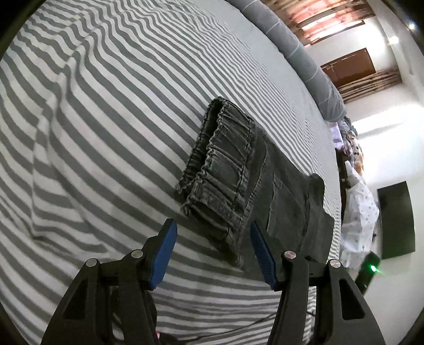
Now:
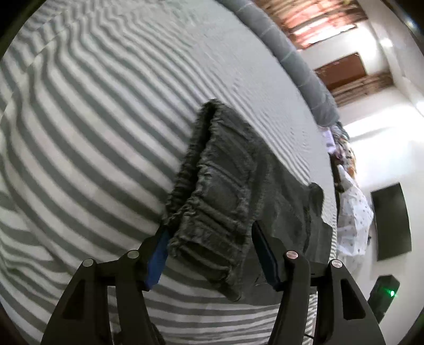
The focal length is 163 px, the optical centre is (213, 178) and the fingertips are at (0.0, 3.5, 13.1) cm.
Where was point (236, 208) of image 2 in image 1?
[236, 183]
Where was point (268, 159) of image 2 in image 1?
[266, 147]
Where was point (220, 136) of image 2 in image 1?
[224, 126]
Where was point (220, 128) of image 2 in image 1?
[224, 120]
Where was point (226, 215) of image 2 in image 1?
[228, 187]
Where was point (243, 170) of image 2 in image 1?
[243, 154]
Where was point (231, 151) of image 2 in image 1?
[233, 139]
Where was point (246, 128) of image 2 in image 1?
[247, 120]
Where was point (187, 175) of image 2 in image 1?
[197, 157]
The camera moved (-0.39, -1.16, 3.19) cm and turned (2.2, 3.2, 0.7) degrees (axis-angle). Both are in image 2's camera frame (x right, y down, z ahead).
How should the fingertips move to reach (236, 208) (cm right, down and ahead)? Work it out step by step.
In image 1: (236, 183)
Lens distortion: small
Without the rotation = (236, 183) rotated by (-2.2, -3.2, -0.7) degrees = (227, 189)
Disparity in y = 189 − 208 = -19 px
Pixels from centre = 189 − 178 = 11 px
Depth = (focal length × move down − pixels from centre × move ahead) ÷ disparity = (163 × (-1.16) − 11 × 3.19) ÷ (-19) = (-189.08 − 35.09) ÷ (-19) = -224.17 ÷ (-19) = 11.8 cm
Right of the camera = (x − centre x) × depth ÷ focal length = (236 − 213) × 11.8 ÷ 163 = 1.7 cm
Down from the camera = (y − centre y) × depth ÷ focal length = (208 − 178) × 11.8 ÷ 163 = 2.2 cm
Offset = (right, down, depth) − fingertips = (1.7, 2.2, 11.8) − (0.0, 3.5, 13.1) = (1.7, -1.3, -1.3) cm
Between the fingers? maybe
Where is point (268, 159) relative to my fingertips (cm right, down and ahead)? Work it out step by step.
In image 1: (266, 147)
Lens distortion: too large to triangulate
Depth by eye ≈ 17.0 cm
Right of the camera ≈ 6.0 cm
Down from the camera ≈ -2.2 cm
Offset = (right, down, depth) − fingertips = (6.0, -2.2, 17.0) − (0.0, 3.5, 13.1) = (6.0, -5.7, 3.9) cm
Between the fingers? no
